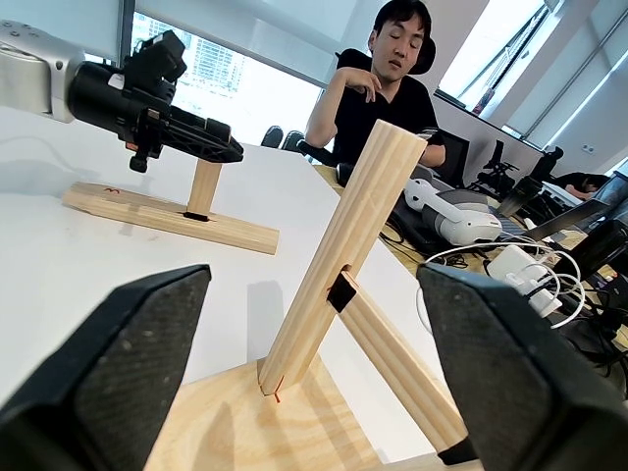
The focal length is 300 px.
I'm checking: the short crossbar at pixel (204, 187) further than 0.6 m from the camera? Answer yes or no. no
How much is the distance from the short crossbar at pixel (204, 187) to point (239, 377)? 0.216 m
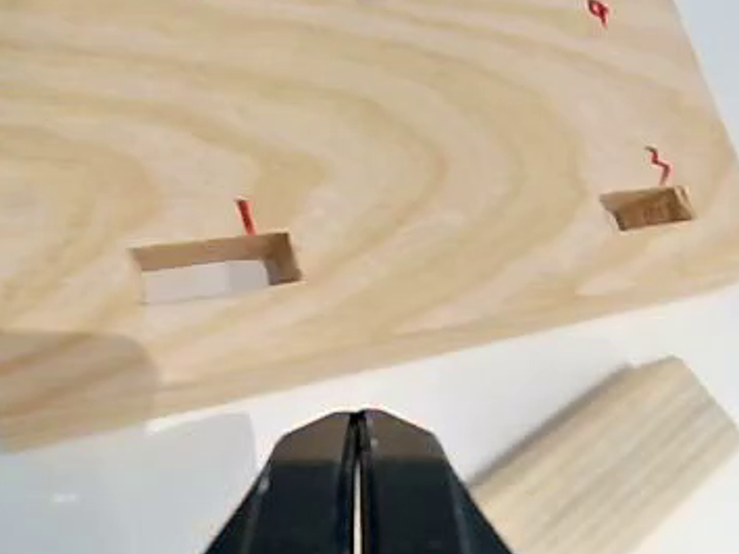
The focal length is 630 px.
I'm checking: the loose leg at pixel (610, 475) further than 0.1 m from the camera? Answer yes or no. yes
How much is the distance from the loose leg at pixel (610, 475) to point (53, 159)? 0.156 m
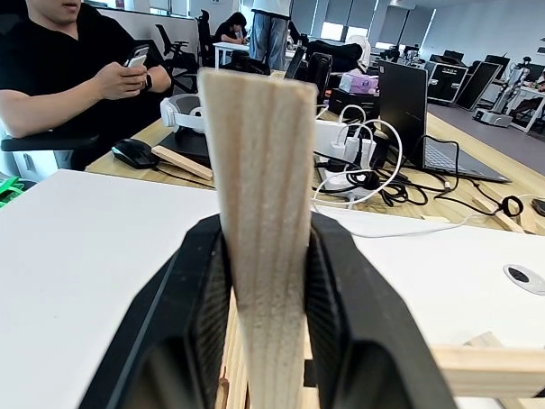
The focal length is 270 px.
I'm checking: point (495, 292) further than 0.28 m from the camera? Answer yes or no. yes
How much is the distance from point (537, 208) to the wooden leg at pixel (257, 167)? 0.809 m
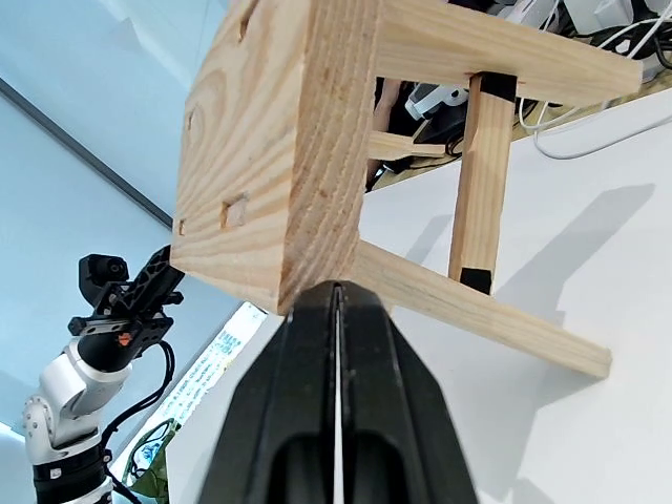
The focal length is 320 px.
I'm checking: the crossbar at pixel (478, 185) further than 0.42 m from the camera? Answer yes or no. no
How much is the distance from the crossbar at pixel (478, 185) to point (597, 470)? 0.176 m
